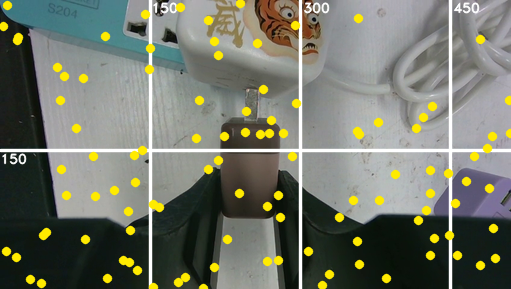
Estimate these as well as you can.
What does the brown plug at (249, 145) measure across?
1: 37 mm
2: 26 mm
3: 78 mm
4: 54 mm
2
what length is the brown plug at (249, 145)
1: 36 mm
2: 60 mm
2
